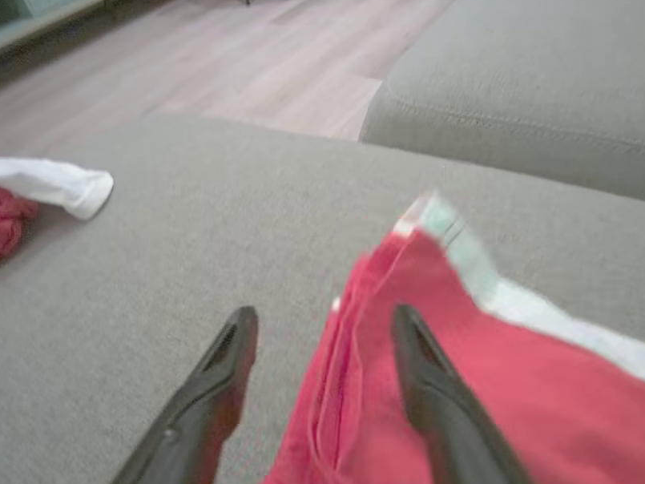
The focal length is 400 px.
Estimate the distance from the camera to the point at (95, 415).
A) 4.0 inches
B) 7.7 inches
B) 7.7 inches
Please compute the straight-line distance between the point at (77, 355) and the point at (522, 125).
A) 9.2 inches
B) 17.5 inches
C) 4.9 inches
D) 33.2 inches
B) 17.5 inches
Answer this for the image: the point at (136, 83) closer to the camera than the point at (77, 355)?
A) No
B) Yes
A) No
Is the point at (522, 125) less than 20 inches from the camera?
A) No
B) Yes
B) Yes
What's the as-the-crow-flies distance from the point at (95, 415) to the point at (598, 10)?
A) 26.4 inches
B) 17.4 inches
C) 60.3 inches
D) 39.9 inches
A) 26.4 inches
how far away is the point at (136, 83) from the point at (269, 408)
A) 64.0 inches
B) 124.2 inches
A) 64.0 inches
